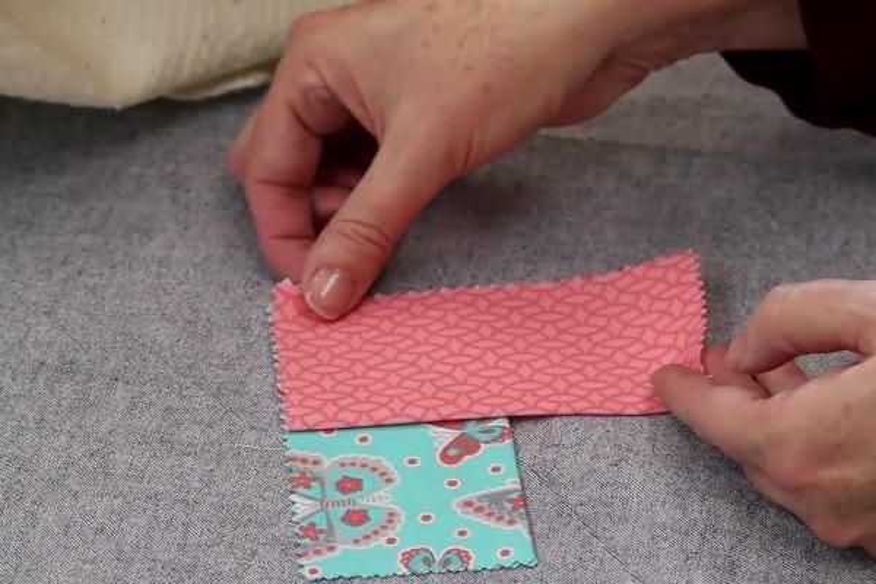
[request] Do you think the patterned pink fabric located at (491, 349) or the teal fabric square is bigger in real life?
[reply] The patterned pink fabric
[request] how far away is the teal fabric square from the camera in this shot
Round it.
[reply] ~55 cm
[request] How far back from the lens is the patterned pink fabric located at (491, 349)? Round it.
[reply] ~59 cm
